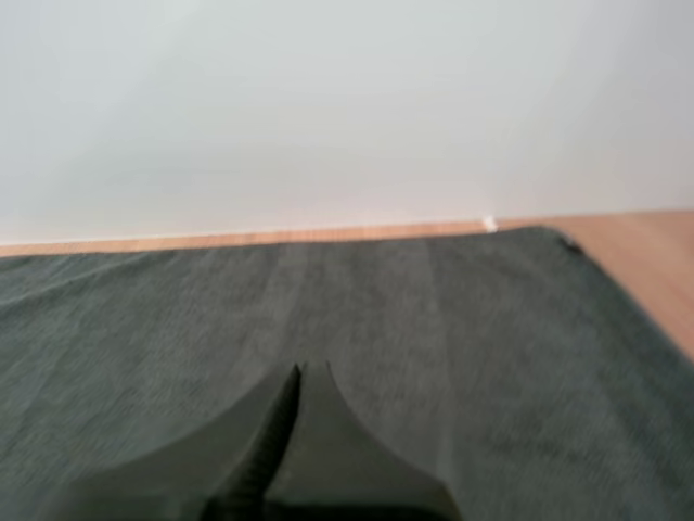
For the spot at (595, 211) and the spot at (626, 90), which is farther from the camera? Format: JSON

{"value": "spot at (595, 211)"}

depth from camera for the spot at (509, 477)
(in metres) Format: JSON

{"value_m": 0.225}

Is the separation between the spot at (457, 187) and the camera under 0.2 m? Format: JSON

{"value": false}

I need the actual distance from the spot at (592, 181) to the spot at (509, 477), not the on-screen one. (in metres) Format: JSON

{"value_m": 0.365}

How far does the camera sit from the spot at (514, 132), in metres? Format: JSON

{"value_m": 0.434}

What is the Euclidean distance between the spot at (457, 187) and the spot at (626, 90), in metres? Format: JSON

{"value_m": 0.186}

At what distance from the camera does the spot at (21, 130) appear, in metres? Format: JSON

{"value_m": 0.425}

